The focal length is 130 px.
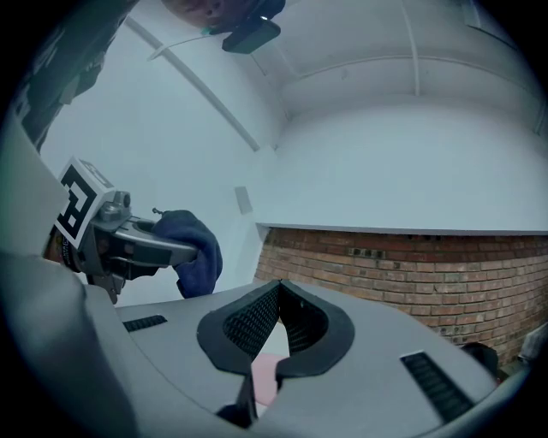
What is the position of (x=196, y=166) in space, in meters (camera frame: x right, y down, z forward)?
(-0.618, -0.391, 0.851)

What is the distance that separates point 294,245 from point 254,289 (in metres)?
0.905

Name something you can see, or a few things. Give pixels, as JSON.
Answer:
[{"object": "brick wall", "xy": [412, 265]}]

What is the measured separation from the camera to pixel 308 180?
0.994 metres

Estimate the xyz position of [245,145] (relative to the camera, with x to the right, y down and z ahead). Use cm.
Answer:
(-33.6, -74.7, 120.4)

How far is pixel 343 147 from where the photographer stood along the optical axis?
0.967 metres

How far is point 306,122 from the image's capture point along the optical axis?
1.499 m

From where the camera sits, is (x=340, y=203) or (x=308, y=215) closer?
(x=340, y=203)

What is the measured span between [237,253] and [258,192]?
0.560 meters

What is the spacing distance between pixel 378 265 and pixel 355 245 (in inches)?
7.21

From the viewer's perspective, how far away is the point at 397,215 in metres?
0.551

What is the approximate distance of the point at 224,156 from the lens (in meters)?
1.039

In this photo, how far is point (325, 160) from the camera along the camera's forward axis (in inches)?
39.46

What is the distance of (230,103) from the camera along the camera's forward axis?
3.245 ft

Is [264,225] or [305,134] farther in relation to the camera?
[305,134]

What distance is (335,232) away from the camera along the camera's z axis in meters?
0.849

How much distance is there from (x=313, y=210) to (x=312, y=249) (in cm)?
27.6

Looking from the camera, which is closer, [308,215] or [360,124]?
[308,215]
